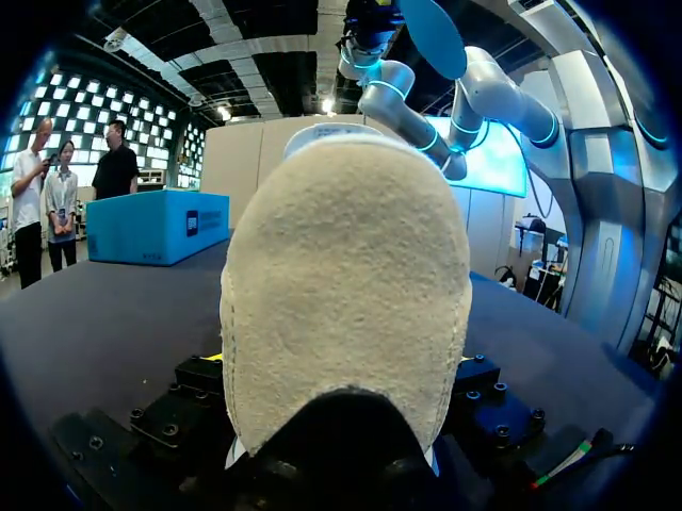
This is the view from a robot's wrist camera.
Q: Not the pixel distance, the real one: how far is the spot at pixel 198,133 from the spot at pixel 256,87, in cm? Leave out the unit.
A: 269.4
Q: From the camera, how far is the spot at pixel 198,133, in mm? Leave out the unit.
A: 4930
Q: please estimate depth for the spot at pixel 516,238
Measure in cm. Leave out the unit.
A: 225.6
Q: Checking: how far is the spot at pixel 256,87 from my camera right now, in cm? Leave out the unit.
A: 360.7
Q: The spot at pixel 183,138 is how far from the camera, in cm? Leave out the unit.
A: 453.4
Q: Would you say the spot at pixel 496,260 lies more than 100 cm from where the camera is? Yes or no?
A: yes
